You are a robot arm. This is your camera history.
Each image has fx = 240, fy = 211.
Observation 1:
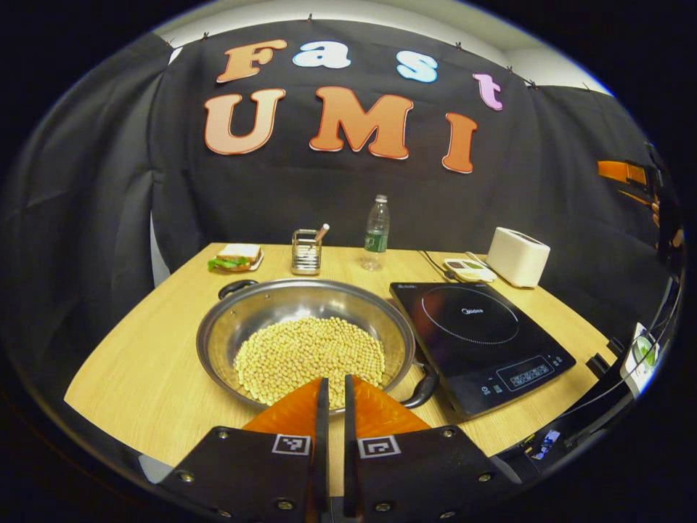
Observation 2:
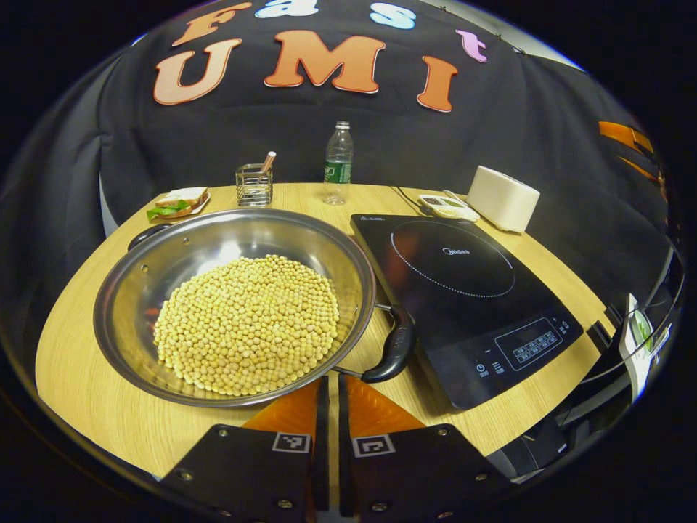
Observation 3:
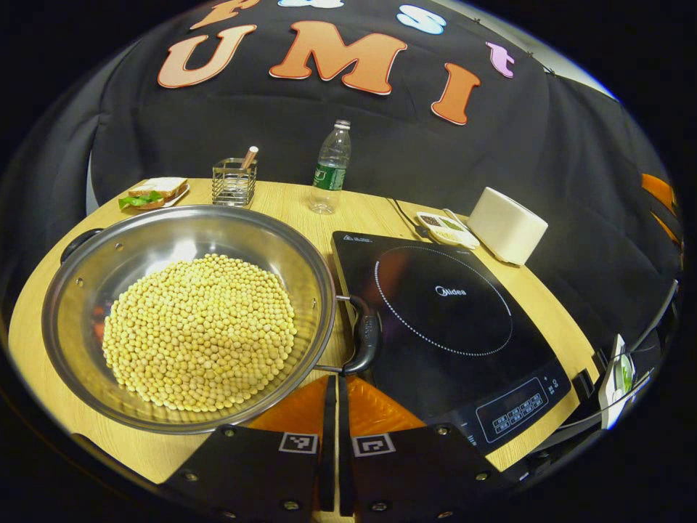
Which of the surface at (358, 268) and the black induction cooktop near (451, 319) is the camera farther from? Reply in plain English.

Of the surface at (358, 268) and the black induction cooktop near (451, 319), the more distant from the viewpoint is the surface at (358, 268).

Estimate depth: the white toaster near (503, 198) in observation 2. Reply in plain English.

The distance between the camera and the white toaster near (503, 198) in observation 2 comes out to 52.5 cm.

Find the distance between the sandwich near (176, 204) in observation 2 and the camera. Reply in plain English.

The scene depth at the sandwich near (176, 204) in observation 2 is 40.0 cm.

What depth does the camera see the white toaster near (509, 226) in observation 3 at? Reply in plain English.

From where the picture was taken, the white toaster near (509, 226) in observation 3 is about 48.5 cm away.

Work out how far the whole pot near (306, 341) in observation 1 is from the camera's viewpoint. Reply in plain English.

From the lens, the whole pot near (306, 341) in observation 1 is about 31.8 cm away.

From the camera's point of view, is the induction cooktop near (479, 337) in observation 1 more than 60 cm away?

No

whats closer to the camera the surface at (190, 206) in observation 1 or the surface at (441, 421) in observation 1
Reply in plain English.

Depth-wise, of the surface at (190, 206) in observation 1 and the surface at (441, 421) in observation 1, the nearer is the surface at (441, 421) in observation 1.

